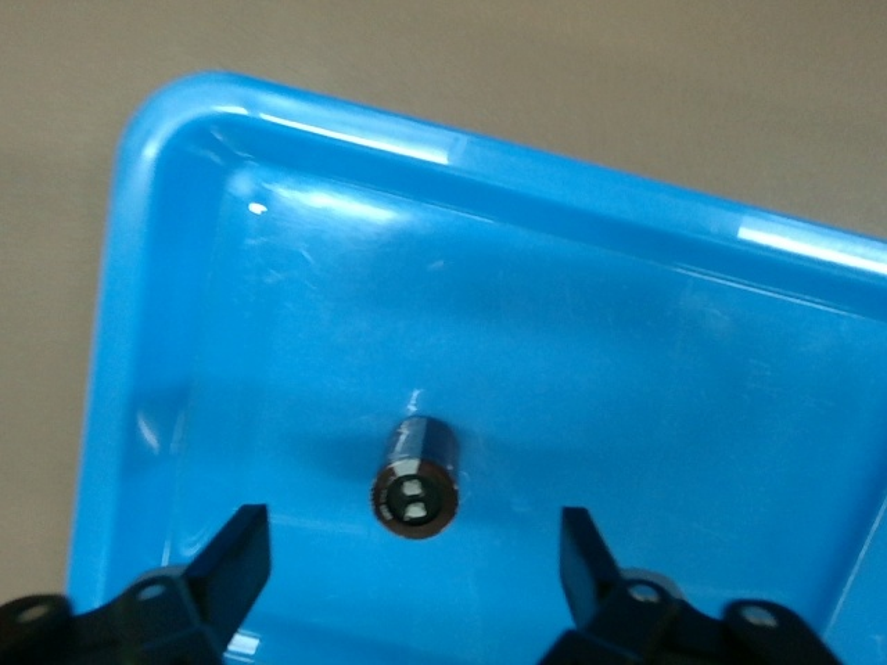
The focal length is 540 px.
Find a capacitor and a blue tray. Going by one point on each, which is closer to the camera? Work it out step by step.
Capacitor: at (413, 488), depth ~ 17.9 cm
Blue tray: at (647, 353), depth ~ 21.0 cm
Depths: 17.9 < 21.0
Answer: capacitor
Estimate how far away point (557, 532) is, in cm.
22.5
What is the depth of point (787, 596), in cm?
22.8
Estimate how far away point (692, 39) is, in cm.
18.9
